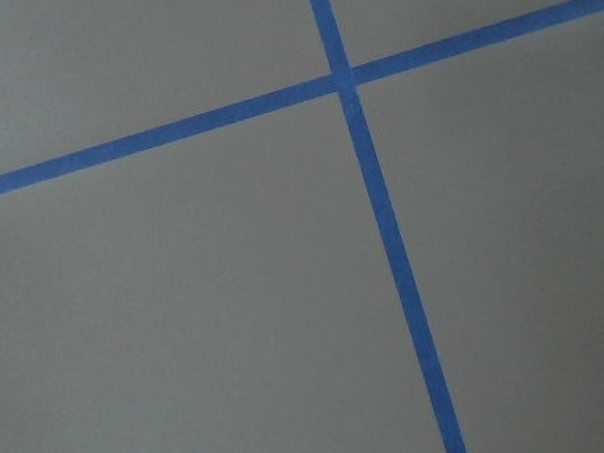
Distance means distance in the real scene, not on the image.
The Euclidean distance from point [484, 309] to point [332, 445] measures 10.5 cm.
Point [596, 374] is at a depth of 33.5 cm.
From where the picture was taken, point [464, 115] is about 33.6 cm away.
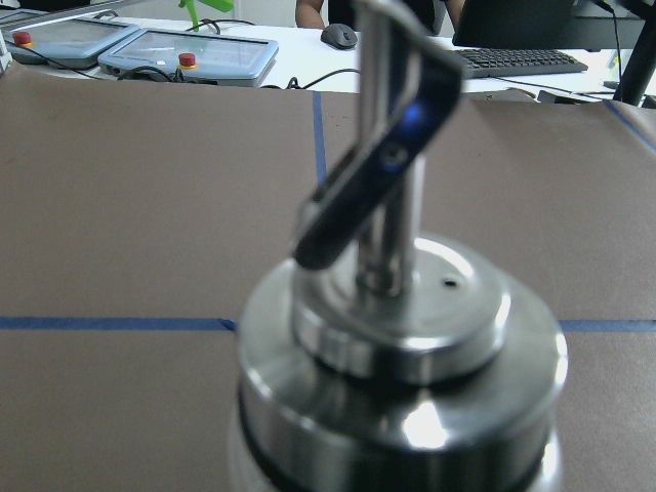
The Euclidean distance from point [385, 237] to point [554, 82] measures 108.5 cm.
Point [554, 82] is at a depth of 103.2 cm.
From where the picture was taken, point [117, 468] is about 22.5 cm away.
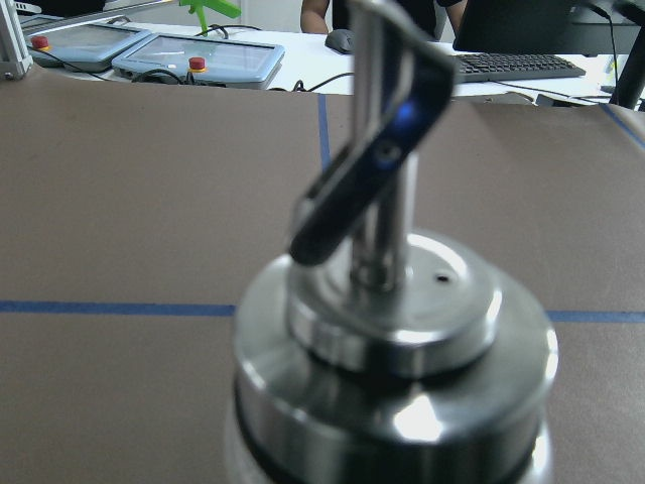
The Euclidean distance from point [447, 320] to point [223, 451] measures 16.9 cm.
Point [325, 274] is at a depth of 13.4 cm.
From where the picture was taken, point [447, 320] is about 12.0 cm away.
